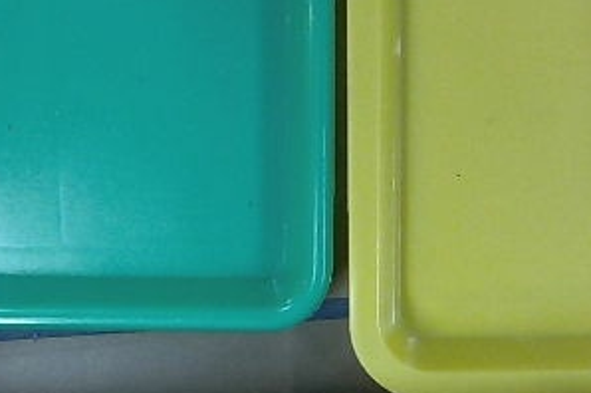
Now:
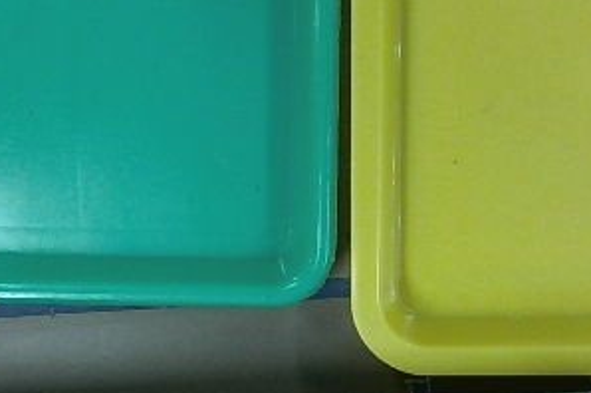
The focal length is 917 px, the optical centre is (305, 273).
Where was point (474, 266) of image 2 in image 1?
[481, 285]
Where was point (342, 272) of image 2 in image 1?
[340, 293]
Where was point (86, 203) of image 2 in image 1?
[69, 222]
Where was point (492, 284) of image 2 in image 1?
[500, 304]
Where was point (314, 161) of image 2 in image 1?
[310, 176]
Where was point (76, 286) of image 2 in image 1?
[59, 311]
